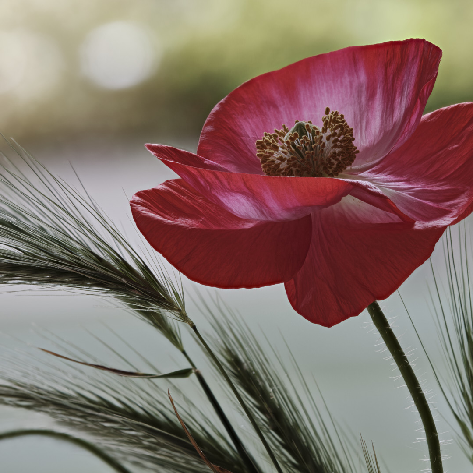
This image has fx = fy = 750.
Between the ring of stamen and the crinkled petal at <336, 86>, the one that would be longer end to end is the crinkled petal.
